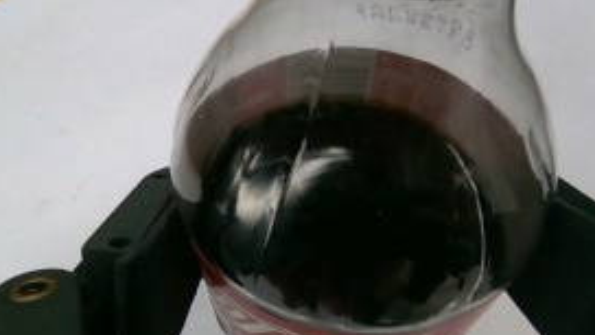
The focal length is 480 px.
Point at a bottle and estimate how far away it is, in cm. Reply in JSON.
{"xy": [366, 180], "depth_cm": 6.9}
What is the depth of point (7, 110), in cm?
27.8
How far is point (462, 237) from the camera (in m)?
0.073
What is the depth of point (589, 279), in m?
0.080
